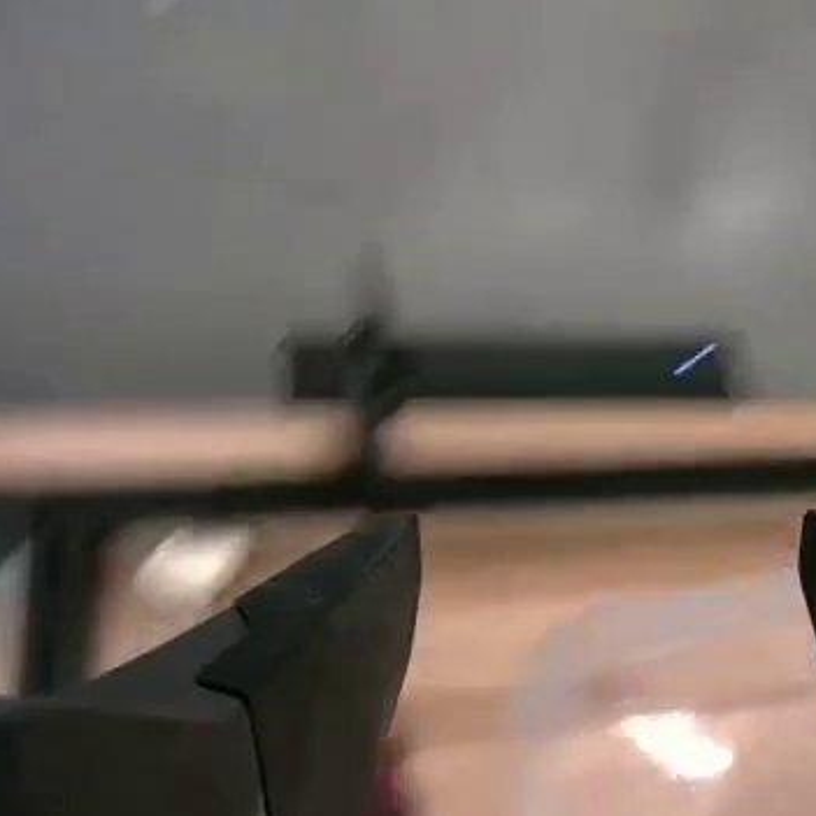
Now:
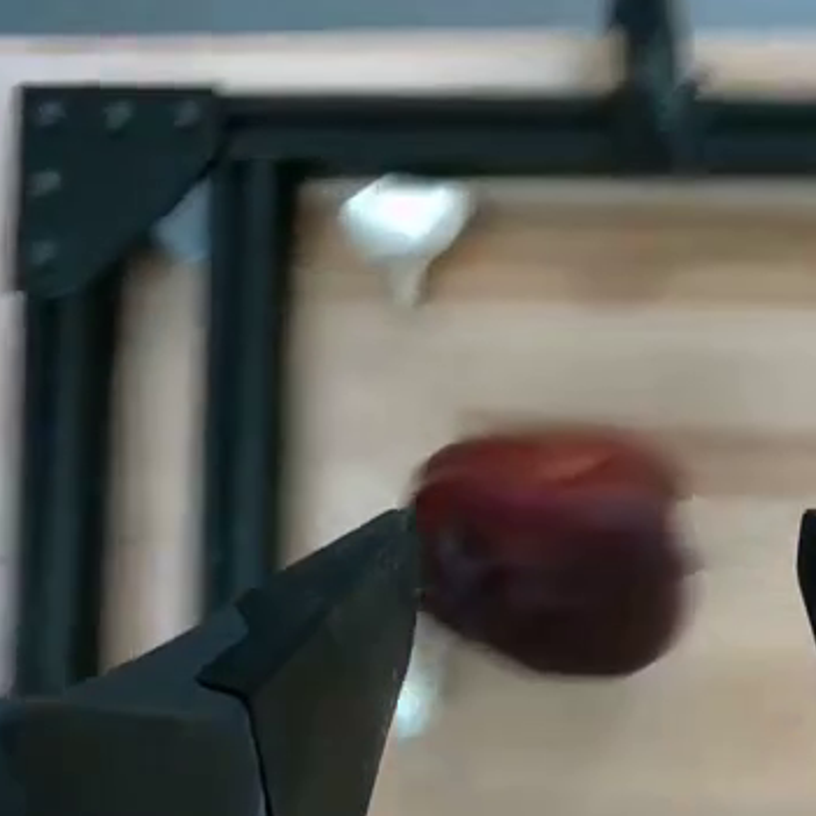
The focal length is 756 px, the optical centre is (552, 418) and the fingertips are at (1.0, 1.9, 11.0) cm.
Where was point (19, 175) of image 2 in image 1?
out of view
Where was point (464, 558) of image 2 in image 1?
out of view
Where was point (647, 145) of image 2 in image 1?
[376, 497]
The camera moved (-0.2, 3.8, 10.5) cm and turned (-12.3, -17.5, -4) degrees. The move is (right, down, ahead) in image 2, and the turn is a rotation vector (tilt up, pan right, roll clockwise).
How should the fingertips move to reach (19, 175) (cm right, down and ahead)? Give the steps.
In image 1: out of view, so can't triangulate
Depth by eye: about 21.1 cm
Right of the camera: about -15.1 cm
Down from the camera: about -6.9 cm
From the fingertips = (right, down, depth) - fingertips = (-15.1, -6.9, 21.1) - (1.0, 1.9, 11.0) = (-16.1, -8.8, 10.1) cm
Between the fingers? no
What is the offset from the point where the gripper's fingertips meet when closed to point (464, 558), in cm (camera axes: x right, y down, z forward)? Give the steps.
In image 1: out of view, so can't triangulate
Depth by eye: about 17.6 cm
Right of the camera = (x - centre x) * depth / focal length = (464 - 552) * 17.6 / 756 = -2.0 cm
Down from the camera = (y - centre y) * depth / focal length = (558 - 418) * 17.6 / 756 = 3.3 cm
From the fingertips = (right, down, depth) - fingertips = (-2.0, 3.3, 17.6) - (1.0, 1.9, 11.0) = (-3.0, 1.4, 6.6) cm
Between the fingers? no
